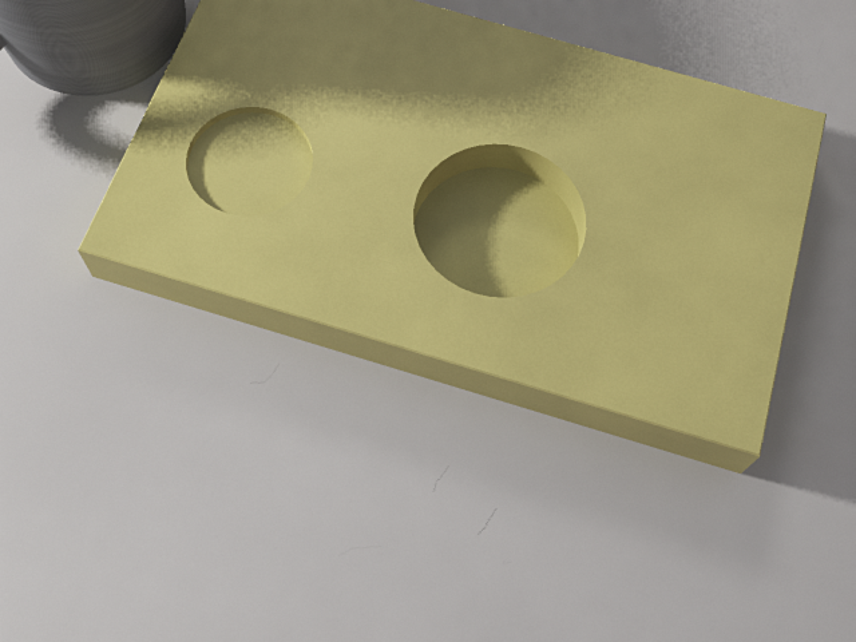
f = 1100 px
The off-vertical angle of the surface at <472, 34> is 90 deg.
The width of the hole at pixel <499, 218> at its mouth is 0.054 meters.
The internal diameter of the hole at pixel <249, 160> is 0.040 meters.
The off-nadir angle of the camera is 23 deg.
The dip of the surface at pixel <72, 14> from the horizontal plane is 89 deg.
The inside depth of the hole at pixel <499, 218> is 0.014 meters.
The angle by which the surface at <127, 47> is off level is 86 deg.
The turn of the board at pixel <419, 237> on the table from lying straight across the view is 17 deg.
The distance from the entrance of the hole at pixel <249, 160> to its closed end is 0.003 meters.
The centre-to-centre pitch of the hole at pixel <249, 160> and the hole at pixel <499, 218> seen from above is 0.081 meters.
